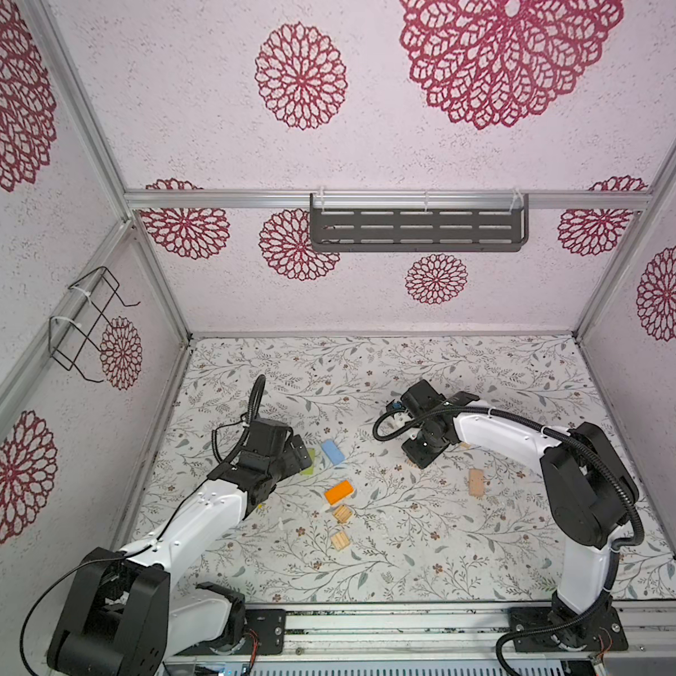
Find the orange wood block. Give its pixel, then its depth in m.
(334, 494), 0.922 m
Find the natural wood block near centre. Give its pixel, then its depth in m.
(342, 514), 0.884 m
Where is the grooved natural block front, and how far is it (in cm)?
(340, 540), 85.1 cm
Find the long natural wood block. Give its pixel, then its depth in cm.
(476, 475), 94.8 cm
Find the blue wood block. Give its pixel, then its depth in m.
(334, 453), 0.983 m
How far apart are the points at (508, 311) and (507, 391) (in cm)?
27.0
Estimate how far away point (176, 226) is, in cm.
101.3
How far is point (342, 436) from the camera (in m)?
1.023
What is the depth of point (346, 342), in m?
1.228
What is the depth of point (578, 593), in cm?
62.5
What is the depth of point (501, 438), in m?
0.604
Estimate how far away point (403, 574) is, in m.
0.823
